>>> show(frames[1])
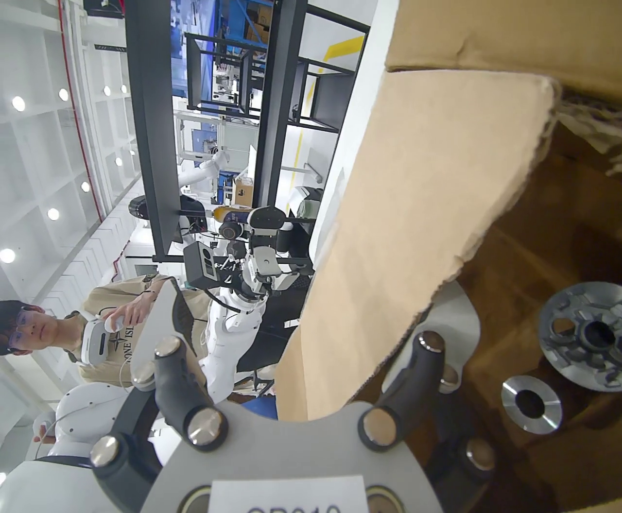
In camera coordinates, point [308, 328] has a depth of 24.3 centimetres.
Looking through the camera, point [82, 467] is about 34.9 centimetres away.
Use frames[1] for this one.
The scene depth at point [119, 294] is 83.7 centimetres.
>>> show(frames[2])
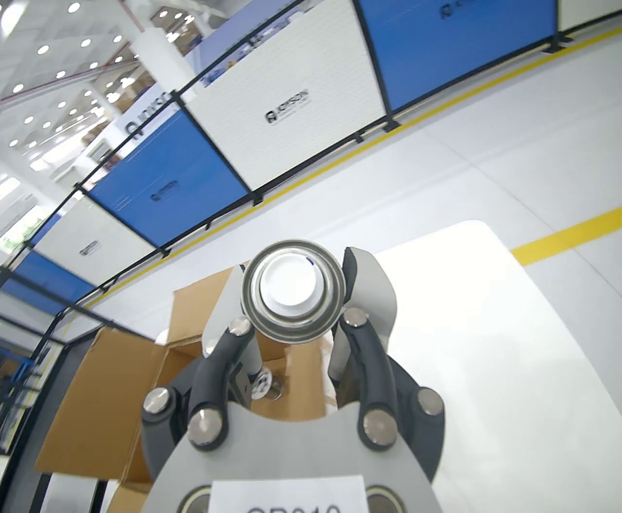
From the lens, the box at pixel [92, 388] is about 35.4 centimetres away.
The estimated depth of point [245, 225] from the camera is 238.1 centimetres.
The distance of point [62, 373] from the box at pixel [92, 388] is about 67.4 centimetres.
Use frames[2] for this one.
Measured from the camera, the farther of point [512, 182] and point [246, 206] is point [246, 206].
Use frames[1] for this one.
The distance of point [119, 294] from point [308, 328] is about 89.7 centimetres.
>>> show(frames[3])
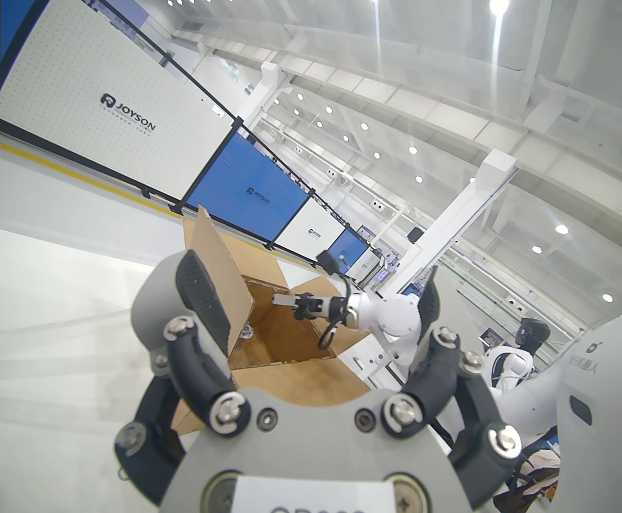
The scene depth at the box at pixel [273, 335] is 65.2 centimetres.
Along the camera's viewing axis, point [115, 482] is 24.5 centimetres out.
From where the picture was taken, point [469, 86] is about 668.8 centimetres away.
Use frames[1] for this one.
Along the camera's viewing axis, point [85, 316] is 81.1 centimetres out.
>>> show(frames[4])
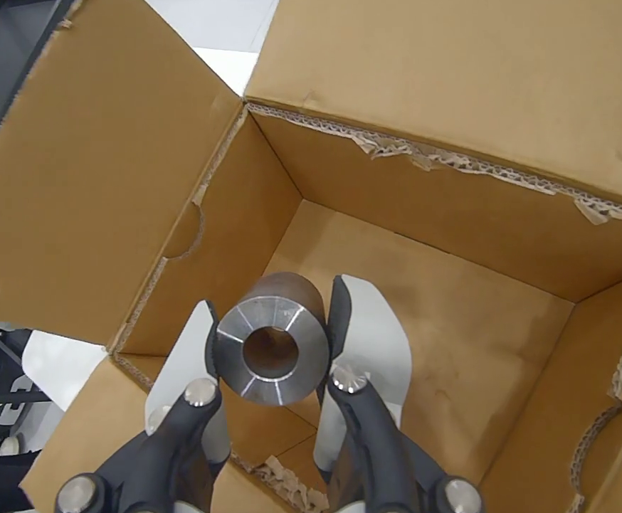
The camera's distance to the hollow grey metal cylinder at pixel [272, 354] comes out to 11.0 centimetres.
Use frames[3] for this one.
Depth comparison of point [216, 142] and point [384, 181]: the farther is point [384, 181].
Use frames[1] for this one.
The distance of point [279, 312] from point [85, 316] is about 69.1 centimetres.
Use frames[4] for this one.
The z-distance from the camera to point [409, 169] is 24.9 centimetres.
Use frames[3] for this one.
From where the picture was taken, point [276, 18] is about 748.6 centimetres away.
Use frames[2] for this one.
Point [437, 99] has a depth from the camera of 204.4 centimetres.
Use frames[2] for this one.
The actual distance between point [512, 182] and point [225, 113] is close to 215.9 centimetres.
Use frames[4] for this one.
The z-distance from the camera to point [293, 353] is 10.8 centimetres.
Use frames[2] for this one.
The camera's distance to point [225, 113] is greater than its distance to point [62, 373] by 120.9 centimetres.
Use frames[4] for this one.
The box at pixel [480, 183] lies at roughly 22.4 centimetres from the camera.
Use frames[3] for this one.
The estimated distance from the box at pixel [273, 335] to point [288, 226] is 320.6 centimetres.
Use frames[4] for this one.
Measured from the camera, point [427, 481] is 6.9 centimetres away.
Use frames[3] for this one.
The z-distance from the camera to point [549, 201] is 670.2 centimetres.
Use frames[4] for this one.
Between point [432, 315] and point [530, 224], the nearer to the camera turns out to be point [530, 224].
